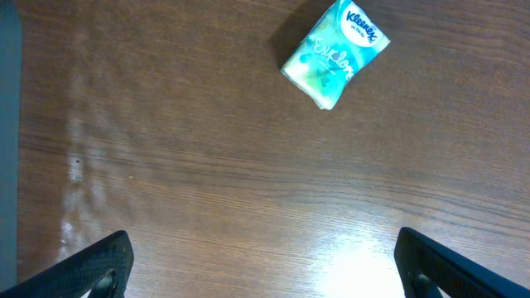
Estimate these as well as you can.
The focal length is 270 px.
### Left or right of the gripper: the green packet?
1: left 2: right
2

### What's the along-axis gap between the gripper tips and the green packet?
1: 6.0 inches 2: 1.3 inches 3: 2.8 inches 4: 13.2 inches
1

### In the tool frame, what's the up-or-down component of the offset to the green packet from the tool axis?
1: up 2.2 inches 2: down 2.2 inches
1

